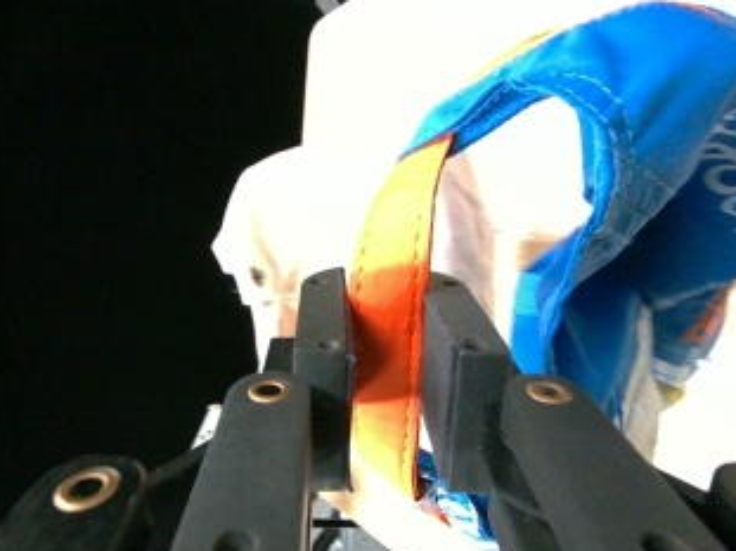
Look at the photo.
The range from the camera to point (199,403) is 1.276 m.
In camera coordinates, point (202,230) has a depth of 1.284 m.
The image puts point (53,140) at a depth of 1.066 m.
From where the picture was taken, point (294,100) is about 1.463 m away.
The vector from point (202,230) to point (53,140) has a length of 0.382 m.
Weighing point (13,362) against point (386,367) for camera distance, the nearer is point (386,367).
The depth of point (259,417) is 0.067 m.
